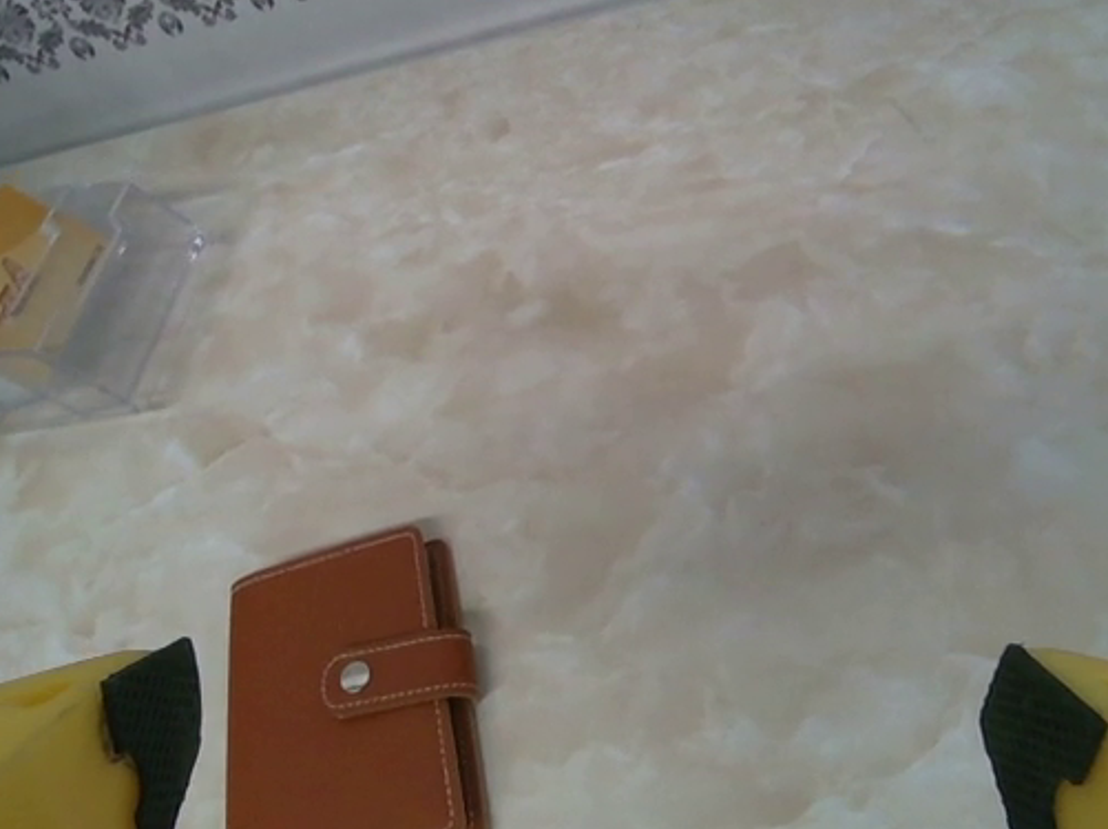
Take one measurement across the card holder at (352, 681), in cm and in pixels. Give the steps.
True size: about 8.0 cm
Edges: (228, 706), (472, 706)
Apparent size = 472 - 228 = 244 px
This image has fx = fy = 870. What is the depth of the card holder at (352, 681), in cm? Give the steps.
Depth = focal length * true size / apparent size = 870 * 8.0 / 244 = 28.5 cm
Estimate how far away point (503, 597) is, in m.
0.297
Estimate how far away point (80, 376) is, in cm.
41.2
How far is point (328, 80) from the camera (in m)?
0.536
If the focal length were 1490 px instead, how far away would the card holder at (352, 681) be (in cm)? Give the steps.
Depth = focal length * true size / apparent size = 1490 * 8.0 / 244 = 48.9 cm
